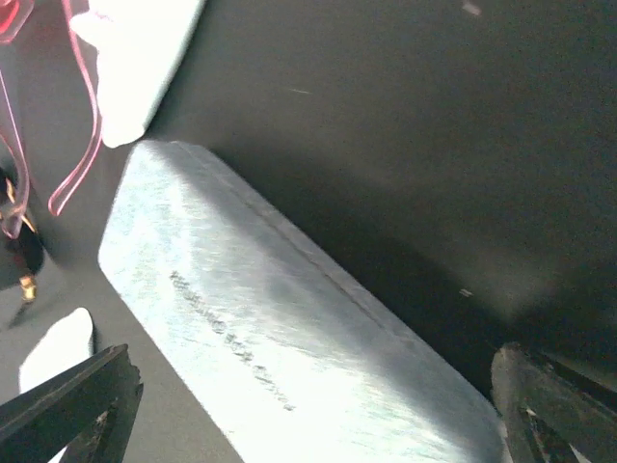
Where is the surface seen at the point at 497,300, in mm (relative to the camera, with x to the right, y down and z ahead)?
(56, 20, 109)

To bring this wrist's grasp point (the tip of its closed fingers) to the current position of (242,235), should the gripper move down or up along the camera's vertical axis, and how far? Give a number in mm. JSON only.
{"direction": "up", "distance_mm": 32}

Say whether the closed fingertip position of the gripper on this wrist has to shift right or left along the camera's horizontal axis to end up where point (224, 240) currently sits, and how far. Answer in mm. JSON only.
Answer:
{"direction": "left", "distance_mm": 29}

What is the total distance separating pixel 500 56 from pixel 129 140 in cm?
18.1

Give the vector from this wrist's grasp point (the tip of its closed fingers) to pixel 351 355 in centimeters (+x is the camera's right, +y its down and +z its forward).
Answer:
(1.0, 0.0, 0.7)

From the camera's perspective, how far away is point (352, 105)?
131 millimetres

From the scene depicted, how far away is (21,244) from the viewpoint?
0.263 meters

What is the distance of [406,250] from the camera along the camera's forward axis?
0.123 m

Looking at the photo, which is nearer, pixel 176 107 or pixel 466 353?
pixel 466 353

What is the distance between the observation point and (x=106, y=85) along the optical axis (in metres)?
0.211

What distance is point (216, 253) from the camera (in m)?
0.125

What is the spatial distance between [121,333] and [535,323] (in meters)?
0.215

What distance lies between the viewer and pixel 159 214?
0.140 metres

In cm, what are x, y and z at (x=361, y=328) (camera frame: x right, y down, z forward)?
(1.6, 2.7, 10.7)

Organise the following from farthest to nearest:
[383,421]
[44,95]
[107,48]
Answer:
[44,95]
[107,48]
[383,421]

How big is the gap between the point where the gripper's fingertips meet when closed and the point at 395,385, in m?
0.022

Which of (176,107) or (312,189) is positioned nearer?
(312,189)

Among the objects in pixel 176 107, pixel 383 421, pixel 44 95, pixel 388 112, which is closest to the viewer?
pixel 383 421

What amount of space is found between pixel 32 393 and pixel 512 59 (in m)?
0.136

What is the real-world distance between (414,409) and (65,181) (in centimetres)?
25.8

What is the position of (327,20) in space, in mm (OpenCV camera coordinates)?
(8, -76, 134)

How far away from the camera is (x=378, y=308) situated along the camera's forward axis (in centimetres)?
11.8

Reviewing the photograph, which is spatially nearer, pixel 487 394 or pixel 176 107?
pixel 487 394

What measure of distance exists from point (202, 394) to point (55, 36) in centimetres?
25.2

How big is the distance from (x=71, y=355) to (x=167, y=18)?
227 mm

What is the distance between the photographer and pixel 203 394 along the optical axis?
134mm

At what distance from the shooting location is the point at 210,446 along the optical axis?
7.34 inches
